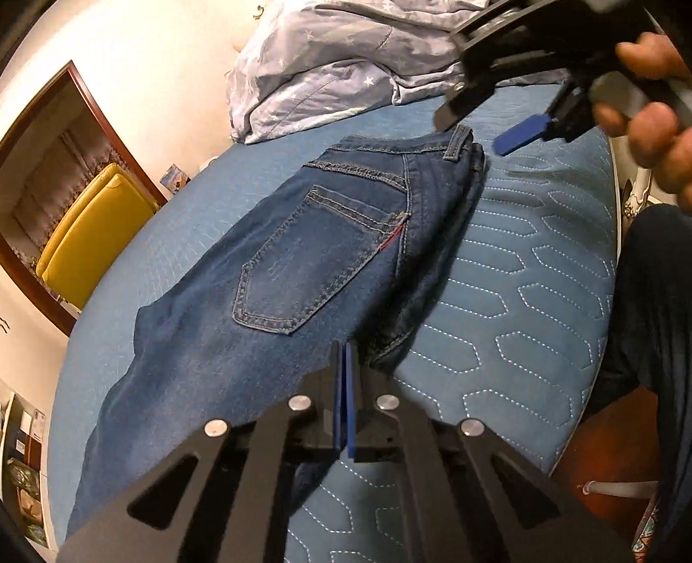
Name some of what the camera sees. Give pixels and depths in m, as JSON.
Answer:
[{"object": "blue quilted bed", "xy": [522, 280], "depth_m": 0.144}]

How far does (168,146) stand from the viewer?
1.730 metres

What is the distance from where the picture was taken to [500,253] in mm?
163

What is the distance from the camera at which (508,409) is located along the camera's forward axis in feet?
0.347

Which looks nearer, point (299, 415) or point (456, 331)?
point (299, 415)

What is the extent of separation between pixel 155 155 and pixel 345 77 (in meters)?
2.070

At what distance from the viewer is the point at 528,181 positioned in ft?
0.637

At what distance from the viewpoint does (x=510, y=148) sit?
17.3 cm

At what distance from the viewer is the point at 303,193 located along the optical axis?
27.5 cm

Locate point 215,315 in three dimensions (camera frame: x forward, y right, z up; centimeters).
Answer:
(22.2, -11.7, -3.0)

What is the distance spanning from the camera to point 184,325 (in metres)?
0.233

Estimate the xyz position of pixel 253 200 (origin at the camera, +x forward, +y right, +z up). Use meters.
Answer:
(0.445, -0.163, 0.142)

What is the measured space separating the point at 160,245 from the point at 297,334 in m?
0.677

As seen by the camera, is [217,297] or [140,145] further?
[140,145]

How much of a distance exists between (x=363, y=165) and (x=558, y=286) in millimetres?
205

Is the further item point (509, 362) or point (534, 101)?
point (534, 101)

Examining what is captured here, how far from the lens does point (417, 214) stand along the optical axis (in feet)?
0.586

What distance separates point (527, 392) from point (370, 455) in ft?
0.306
